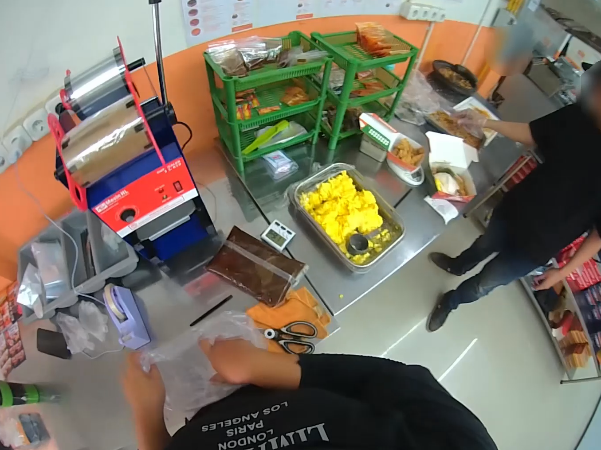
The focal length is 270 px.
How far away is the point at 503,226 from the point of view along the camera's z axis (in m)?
1.237

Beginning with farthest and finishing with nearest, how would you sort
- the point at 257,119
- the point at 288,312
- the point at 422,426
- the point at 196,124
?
1. the point at 196,124
2. the point at 257,119
3. the point at 288,312
4. the point at 422,426

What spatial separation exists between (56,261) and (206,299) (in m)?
0.622

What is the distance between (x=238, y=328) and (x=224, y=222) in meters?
0.669

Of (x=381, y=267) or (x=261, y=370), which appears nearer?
(x=261, y=370)

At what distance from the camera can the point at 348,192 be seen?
2.514 feet

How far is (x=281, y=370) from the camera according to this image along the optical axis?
38.1 centimetres

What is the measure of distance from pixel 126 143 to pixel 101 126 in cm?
4.7

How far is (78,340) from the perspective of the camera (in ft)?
1.716

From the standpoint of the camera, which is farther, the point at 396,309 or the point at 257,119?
the point at 396,309

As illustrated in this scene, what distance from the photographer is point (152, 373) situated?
0.399 metres

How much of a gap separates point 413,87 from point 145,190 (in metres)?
1.135

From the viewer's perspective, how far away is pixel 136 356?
42.1 centimetres

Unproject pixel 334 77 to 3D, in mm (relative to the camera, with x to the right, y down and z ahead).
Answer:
(108, -461, 755)

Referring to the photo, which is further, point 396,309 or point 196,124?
point 396,309

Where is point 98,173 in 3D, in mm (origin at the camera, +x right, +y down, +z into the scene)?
(-297, -80, 315)

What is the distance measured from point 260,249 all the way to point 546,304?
6.963ft

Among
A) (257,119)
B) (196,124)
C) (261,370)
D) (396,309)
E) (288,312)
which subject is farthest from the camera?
(396,309)

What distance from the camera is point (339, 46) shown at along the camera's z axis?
2.280ft

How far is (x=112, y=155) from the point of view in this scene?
1.021 feet

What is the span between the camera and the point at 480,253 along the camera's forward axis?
1.340 meters

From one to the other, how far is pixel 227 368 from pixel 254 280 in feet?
0.890

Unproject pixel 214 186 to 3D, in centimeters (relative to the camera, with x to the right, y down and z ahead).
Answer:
(-33.0, -15.1, 100.6)
